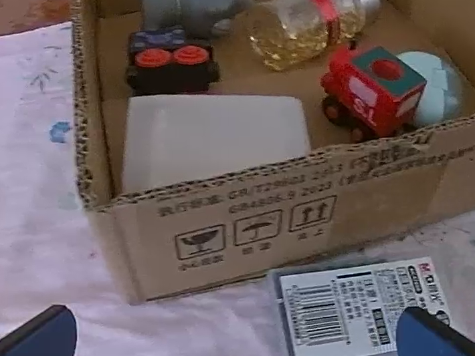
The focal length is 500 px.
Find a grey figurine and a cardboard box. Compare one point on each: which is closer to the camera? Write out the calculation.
Grey figurine: pixel (203, 5), depth ~ 30.4 cm
Cardboard box: pixel (188, 237), depth ~ 19.3 cm
Comparison: 19.3 < 30.4
Closer: cardboard box
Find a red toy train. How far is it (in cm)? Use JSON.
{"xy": [374, 92], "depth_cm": 23.8}
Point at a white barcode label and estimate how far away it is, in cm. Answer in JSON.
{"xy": [340, 315], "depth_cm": 21.4}
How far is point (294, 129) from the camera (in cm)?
22.7
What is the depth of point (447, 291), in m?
0.233
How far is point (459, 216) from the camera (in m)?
0.260
